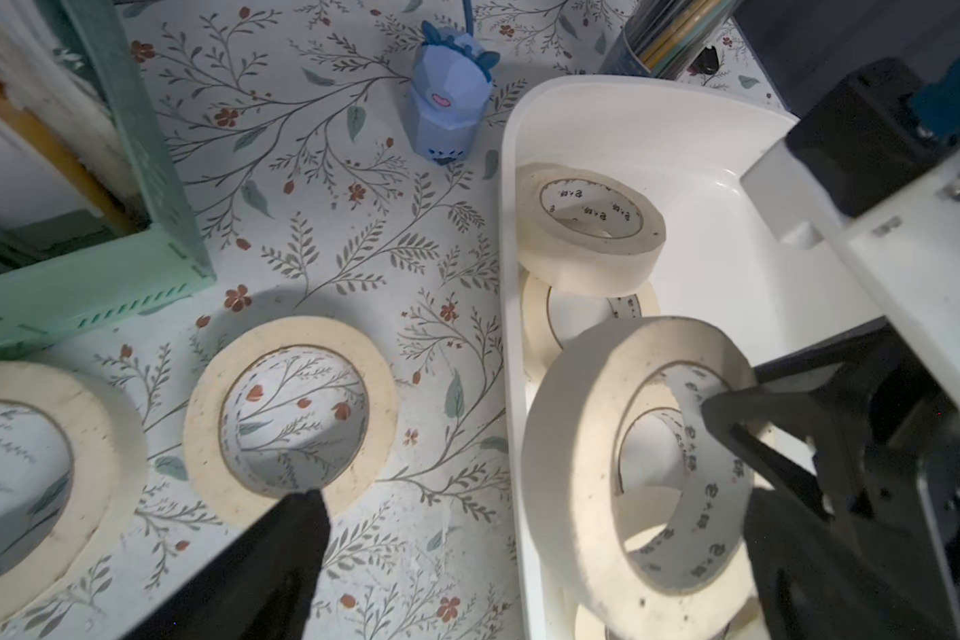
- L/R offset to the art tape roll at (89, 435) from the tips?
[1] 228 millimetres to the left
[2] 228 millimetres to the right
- [1]
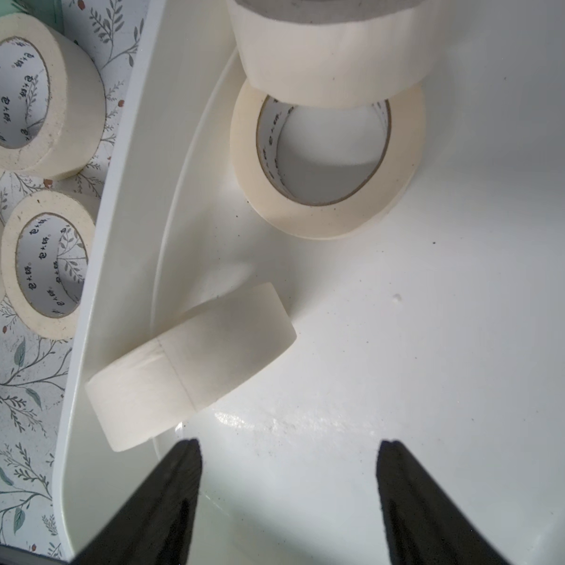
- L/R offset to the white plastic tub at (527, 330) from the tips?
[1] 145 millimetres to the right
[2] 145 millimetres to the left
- [1]
